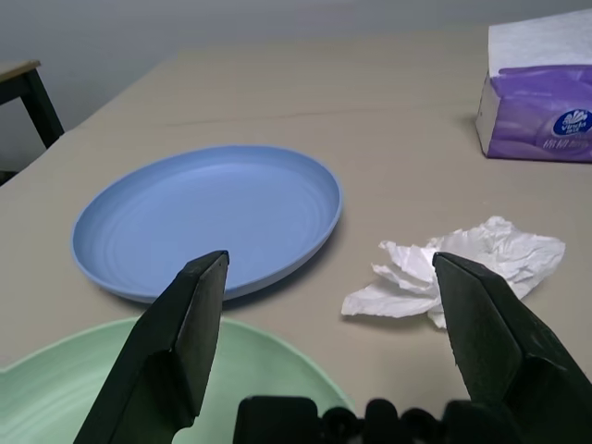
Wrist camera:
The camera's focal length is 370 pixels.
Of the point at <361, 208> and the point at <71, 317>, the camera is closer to the point at <71, 317>.
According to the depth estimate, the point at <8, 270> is 10 in from the camera.
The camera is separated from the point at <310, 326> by 8 in.
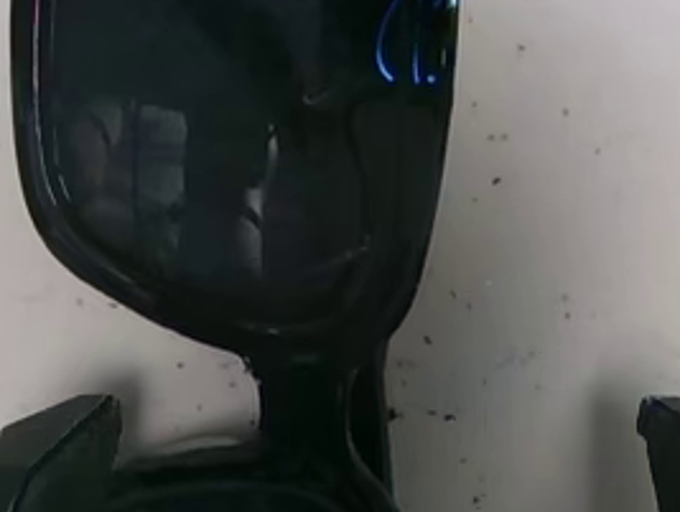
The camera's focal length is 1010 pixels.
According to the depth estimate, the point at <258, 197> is 5 in from the camera.
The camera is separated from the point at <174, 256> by 5 in.
